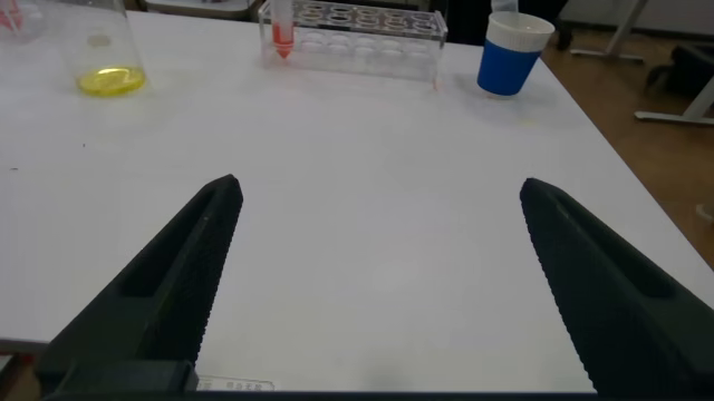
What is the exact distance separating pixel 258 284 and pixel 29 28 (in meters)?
0.571

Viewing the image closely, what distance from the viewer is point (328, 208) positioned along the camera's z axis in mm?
316

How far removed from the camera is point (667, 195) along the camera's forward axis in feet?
5.074

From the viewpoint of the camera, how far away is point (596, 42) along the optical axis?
2919 millimetres

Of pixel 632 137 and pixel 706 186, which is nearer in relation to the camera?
pixel 706 186

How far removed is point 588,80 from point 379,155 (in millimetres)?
2602

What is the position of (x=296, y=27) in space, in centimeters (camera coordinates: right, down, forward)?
(-7.9, -24.1, 49.0)

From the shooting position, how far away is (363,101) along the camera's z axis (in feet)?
1.498

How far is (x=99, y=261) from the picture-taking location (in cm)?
25.8

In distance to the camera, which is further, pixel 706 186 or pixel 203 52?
pixel 706 186

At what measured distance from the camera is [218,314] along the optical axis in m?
0.237

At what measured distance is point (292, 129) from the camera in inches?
15.71

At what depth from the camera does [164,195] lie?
312 mm

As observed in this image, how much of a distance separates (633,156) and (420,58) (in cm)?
178.4

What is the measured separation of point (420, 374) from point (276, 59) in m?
0.448

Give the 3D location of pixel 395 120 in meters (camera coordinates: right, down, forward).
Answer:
(0.049, -0.099, 0.430)

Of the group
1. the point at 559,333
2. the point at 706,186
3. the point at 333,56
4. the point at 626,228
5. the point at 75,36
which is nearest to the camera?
the point at 559,333

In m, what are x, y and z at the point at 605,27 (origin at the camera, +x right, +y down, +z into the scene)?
(2.221, -1.570, 3.166)

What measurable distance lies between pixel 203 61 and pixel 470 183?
398 mm

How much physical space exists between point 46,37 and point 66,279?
463 mm

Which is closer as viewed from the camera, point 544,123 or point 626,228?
point 626,228

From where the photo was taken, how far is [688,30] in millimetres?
3151

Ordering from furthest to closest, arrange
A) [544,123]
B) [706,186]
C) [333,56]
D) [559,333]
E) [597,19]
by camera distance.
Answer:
[597,19] → [706,186] → [333,56] → [544,123] → [559,333]
